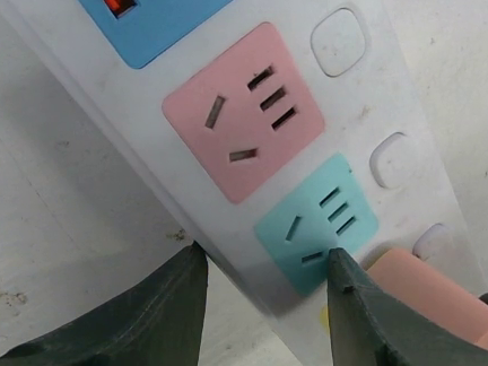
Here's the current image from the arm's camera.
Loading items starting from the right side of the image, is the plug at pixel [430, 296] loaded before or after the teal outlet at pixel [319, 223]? before
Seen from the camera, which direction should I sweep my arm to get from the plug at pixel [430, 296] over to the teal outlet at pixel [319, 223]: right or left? left
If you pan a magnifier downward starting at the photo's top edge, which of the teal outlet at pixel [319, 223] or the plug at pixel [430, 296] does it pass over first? the teal outlet
